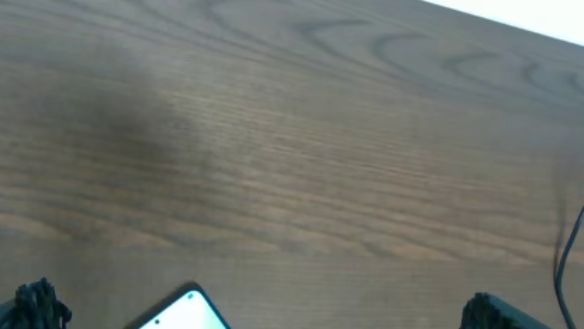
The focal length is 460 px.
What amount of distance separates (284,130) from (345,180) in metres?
0.074

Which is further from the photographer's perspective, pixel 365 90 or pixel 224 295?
pixel 365 90

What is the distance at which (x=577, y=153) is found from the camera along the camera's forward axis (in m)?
0.605

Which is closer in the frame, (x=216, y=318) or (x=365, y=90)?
(x=216, y=318)

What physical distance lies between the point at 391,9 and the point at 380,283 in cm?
35.3

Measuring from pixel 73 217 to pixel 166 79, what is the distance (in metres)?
0.148

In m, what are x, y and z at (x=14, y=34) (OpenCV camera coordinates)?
(-0.231, -0.109, 0.362)

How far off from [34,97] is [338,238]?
0.277 meters

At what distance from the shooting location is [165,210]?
1.153 feet

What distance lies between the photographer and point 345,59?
0.507 metres

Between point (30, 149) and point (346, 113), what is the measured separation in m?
0.294

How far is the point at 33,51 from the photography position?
1.190 feet

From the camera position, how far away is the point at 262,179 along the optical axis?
0.399 metres

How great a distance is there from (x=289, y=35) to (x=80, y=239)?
29.6 cm

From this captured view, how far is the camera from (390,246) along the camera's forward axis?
42.4cm

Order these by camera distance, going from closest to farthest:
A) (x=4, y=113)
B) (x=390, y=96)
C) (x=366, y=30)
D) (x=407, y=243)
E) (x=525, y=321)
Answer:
(x=525, y=321)
(x=4, y=113)
(x=407, y=243)
(x=390, y=96)
(x=366, y=30)

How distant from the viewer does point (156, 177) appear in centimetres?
36.0

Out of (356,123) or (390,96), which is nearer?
(356,123)

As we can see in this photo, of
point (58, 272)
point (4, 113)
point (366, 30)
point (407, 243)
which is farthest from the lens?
point (366, 30)

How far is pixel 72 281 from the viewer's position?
30.3cm

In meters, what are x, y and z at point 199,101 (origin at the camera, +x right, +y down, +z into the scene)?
(-0.084, -0.056, 0.407)

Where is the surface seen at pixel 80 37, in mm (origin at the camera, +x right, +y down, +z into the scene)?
(-185, -112, 386)

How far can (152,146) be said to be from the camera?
1.214 feet
